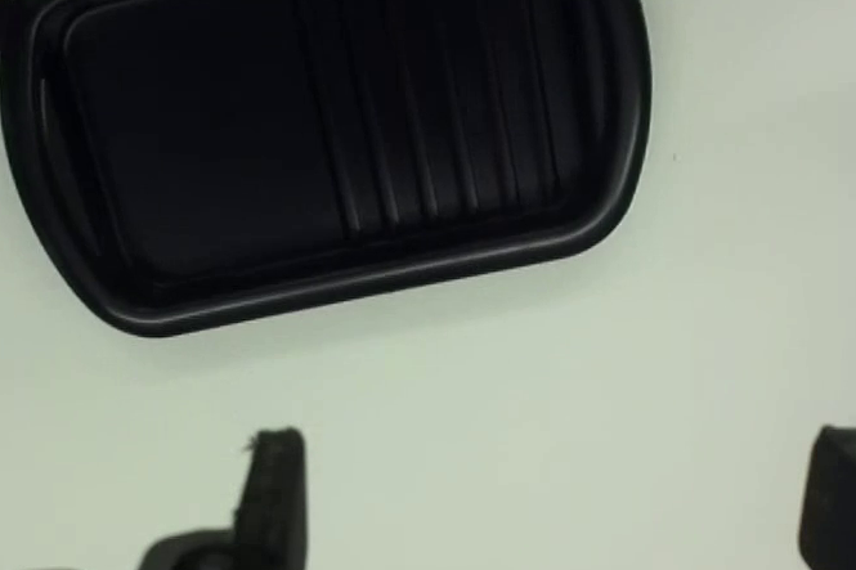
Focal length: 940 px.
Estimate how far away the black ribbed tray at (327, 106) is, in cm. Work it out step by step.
Real span: about 25.7 cm
Opposite edges: (11, 165), (646, 38)
Span in the image = sqrt((646 - 11)^2 + (165 - 38)^2) = 648 px
Distance from the camera = focal length * real span / span in the image = 940 * 25.7 / 648 = 37.3 cm
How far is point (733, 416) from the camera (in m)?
0.432
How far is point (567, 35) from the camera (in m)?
0.386
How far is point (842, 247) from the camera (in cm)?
41.0
